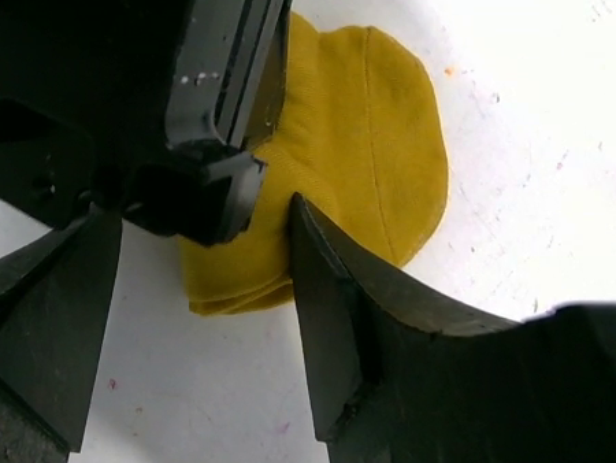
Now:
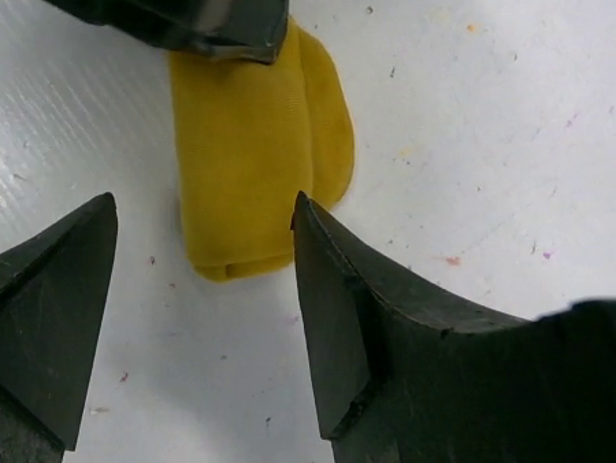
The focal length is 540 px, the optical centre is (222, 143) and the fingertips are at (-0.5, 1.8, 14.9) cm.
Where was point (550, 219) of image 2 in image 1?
[551, 272]
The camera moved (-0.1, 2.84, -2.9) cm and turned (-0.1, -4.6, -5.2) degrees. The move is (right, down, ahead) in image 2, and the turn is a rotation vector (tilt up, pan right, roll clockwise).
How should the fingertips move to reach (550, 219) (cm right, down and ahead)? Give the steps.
In image 1: (551, 272)
Lens distortion: small
With the camera's turn undone = (551, 272) rotated by (0.1, 4.6, 5.2) degrees = (599, 311)
Disparity in y = 311 − 219 = 92 px
Pixels from centre = 311 − 143 = 168 px
Depth = (focal length × move down − pixels from centre × move ahead) ÷ disparity = (540 × 2.84 − 168 × (-2.9)) ÷ 92 = (1533.6 − (-487.2)) ÷ 92 = 2020.8 ÷ 92 = 22.0 cm
Right of the camera ≈ 13.6 cm
Down from the camera ≈ 3.1 cm
From the fingertips = (right, down, depth) − fingertips = (13.6, 3.1, 22.0) − (-0.5, 1.8, 14.9) = (14.1, 1.3, 7.1) cm
If I closed now, would that point be between the fingertips? no
